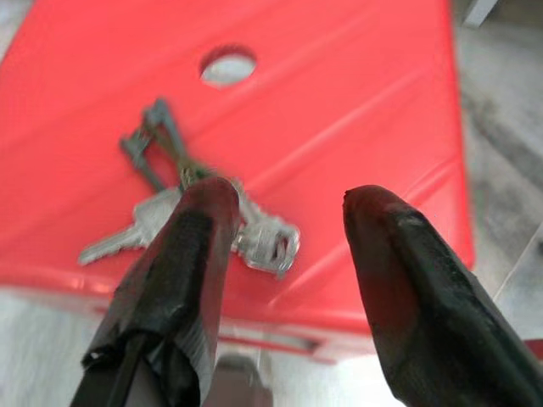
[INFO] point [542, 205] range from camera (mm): 637
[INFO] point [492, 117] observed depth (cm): 71.2
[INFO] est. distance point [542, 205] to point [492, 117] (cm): 20.2
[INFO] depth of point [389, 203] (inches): 3.1
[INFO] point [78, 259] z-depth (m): 0.152
